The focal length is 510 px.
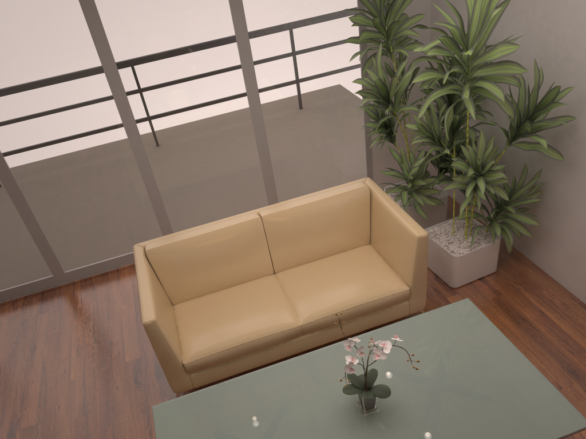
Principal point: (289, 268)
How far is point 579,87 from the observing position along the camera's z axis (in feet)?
9.88

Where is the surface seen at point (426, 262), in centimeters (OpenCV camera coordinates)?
(87, -4, 322)

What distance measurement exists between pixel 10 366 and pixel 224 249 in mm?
1945

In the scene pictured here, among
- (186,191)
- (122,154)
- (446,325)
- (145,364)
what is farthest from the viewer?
(186,191)

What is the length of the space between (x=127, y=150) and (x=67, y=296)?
4.63ft

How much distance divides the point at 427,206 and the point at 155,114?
2.36 meters

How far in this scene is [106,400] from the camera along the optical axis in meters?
3.44

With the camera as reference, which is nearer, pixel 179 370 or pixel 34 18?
pixel 179 370

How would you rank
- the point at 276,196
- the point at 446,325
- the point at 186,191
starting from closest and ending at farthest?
the point at 446,325 < the point at 186,191 < the point at 276,196

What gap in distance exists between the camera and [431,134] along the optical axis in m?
3.22

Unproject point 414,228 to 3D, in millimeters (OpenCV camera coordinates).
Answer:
(775, -246, 3140)

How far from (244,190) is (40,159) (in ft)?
5.49

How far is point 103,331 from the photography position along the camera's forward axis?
401 cm

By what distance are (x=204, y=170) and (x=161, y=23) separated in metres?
1.19

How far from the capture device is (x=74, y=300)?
14.4 feet

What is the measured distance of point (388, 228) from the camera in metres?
3.43

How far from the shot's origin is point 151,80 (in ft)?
12.7

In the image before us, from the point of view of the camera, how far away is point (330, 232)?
3.59 metres

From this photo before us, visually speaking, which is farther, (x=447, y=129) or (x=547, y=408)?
(x=447, y=129)

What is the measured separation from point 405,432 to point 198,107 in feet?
9.83

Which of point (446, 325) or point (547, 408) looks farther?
point (446, 325)

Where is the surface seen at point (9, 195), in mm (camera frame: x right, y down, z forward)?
(-2216, -581, 3999)

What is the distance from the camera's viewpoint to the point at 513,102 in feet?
9.64
